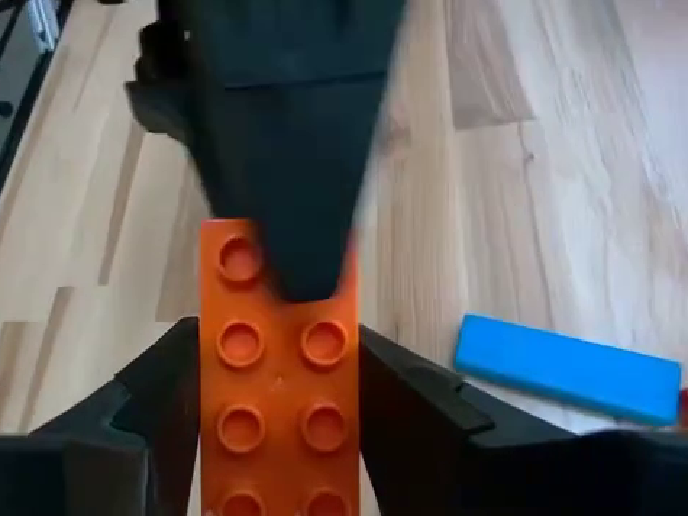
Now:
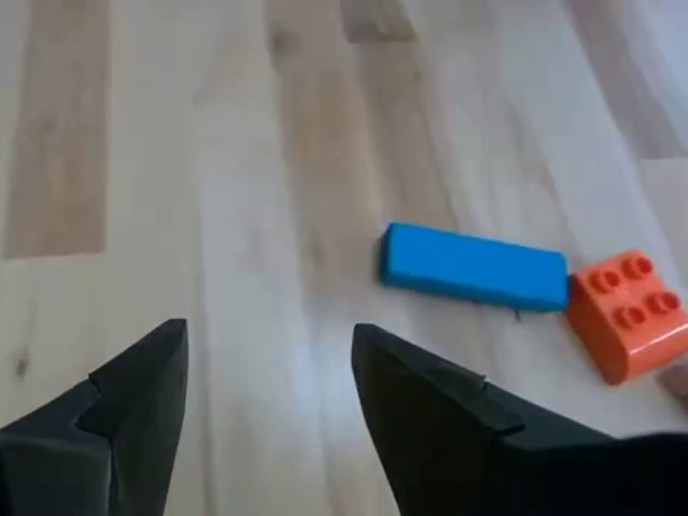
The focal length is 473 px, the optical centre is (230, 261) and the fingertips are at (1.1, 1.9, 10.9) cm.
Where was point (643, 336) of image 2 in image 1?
out of view
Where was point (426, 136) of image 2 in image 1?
[530, 224]
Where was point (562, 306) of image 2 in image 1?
[669, 422]
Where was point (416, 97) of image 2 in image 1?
[524, 183]
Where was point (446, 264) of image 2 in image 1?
[520, 361]
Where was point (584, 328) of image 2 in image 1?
out of view
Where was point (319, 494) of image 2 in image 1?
out of view
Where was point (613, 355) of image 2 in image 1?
out of view
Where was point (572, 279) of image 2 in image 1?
[683, 395]
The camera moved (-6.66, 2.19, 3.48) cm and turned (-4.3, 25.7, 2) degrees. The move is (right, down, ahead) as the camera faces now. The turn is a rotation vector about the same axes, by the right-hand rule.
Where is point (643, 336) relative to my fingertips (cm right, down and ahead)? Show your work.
Match in image 1: out of view, so can't triangulate
Depth ≈ 18.3 cm
Right of the camera ≈ 16.2 cm
Down from the camera ≈ 2.9 cm
From the fingertips = (right, down, depth) − fingertips = (16.2, 2.9, 18.3) − (1.1, 1.9, 10.9) = (15.1, 1.0, 7.4) cm
Between the fingers? no
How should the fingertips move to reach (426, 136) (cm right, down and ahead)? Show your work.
Match in image 1: (530, 224)
Lens distortion: small
Corrected for the turn = (530, 224) rotated by (4.3, -25.7, -2) degrees = (285, 190)
Disparity in x = 285 − 426 = -141 px
Pixels from centre = 285 − 230 = 55 px
Depth = (focal length × move right − pixels from centre × move ahead) ÷ disparity = (473 × (-6.66) − 55 × 3.48) ÷ (-141) = (-3150.18 − 191.4) ÷ (-141) = -3341.58 ÷ (-141) = 23.7 cm
Right of the camera = (x − centre x) × depth ÷ focal length = (426 − 230) × 23.7 ÷ 473 = 9.8 cm
Down from the camera = (y − centre y) × depth ÷ focal length = (136 − 261) × 23.7 ÷ 473 = -6.3 cm
From the fingertips = (right, down, depth) − fingertips = (9.8, -6.3, 23.7) − (1.1, 1.9, 10.9) = (8.7, -8.2, 12.8) cm
Between the fingers? no
